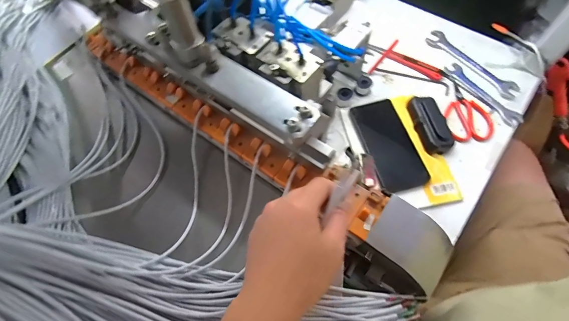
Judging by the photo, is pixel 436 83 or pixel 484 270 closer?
pixel 484 270

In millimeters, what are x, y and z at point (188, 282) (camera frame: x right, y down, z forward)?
(-97, 123, 313)

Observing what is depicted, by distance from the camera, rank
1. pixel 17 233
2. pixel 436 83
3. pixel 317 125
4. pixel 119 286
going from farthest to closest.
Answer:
pixel 436 83 → pixel 317 125 → pixel 119 286 → pixel 17 233

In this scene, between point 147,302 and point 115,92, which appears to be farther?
point 115,92

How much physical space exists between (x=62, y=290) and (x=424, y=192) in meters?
0.465

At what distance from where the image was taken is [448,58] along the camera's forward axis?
603 mm

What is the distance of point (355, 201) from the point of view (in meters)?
0.348

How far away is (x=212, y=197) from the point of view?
378 mm

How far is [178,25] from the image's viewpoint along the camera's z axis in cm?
30.6

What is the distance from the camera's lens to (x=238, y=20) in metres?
0.399

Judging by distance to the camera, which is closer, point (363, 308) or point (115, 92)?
point (363, 308)

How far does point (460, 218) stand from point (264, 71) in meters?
0.360

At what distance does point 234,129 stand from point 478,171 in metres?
0.394

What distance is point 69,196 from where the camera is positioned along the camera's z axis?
358 millimetres

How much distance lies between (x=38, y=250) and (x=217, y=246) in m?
0.157

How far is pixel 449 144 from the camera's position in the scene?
1.639 feet

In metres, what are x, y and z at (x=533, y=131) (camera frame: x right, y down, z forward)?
(0.763, -0.088, 0.952)

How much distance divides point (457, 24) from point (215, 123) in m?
0.552

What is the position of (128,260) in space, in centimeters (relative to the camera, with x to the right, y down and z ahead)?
(-15.0, 9.6, 29.9)

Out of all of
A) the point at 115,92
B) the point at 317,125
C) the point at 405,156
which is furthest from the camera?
the point at 405,156

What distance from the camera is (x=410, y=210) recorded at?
1.085 ft

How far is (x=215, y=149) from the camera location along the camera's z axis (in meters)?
0.404

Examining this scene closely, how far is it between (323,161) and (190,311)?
0.200 m
